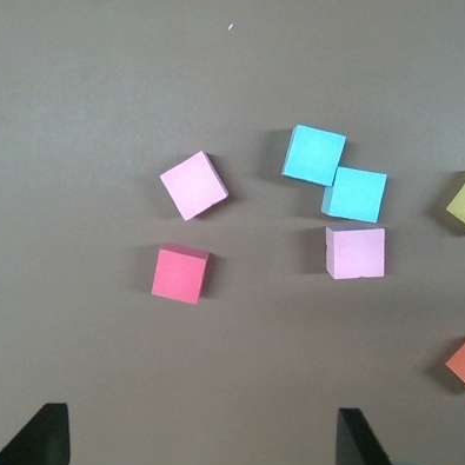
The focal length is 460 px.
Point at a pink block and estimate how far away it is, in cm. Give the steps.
Location: (193, 183)
Endpoints: (180, 163), (207, 207)
Size in the image = sqrt((207 - 180)^2 + (207 - 163)^2) = 52 px
True size ≈ 6.2 cm
Distance = focal length * true size / size in the image = 460 * 6.2 / 52 = 54.8 cm
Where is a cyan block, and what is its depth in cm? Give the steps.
Location: (354, 194)
Endpoints: (350, 218), (357, 170)
Size in the image = sqrt((357 - 350)^2 + (218 - 170)^2) = 49 px
True size ≈ 5.7 cm
Distance = focal length * true size / size in the image = 460 * 5.7 / 49 = 53.5 cm
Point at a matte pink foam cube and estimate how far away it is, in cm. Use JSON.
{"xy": [354, 254], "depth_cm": 56.0}
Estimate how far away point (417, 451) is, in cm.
66.9
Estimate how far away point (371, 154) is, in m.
0.595
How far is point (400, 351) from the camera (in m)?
0.642
